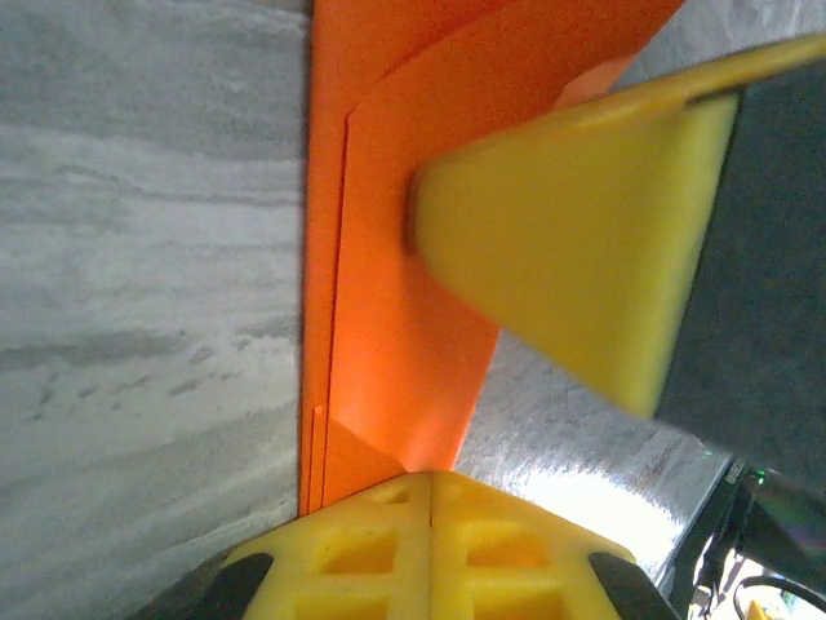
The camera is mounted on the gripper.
The orange sheet at 417,78 is located 7 centimetres from the end effector's fingertips.
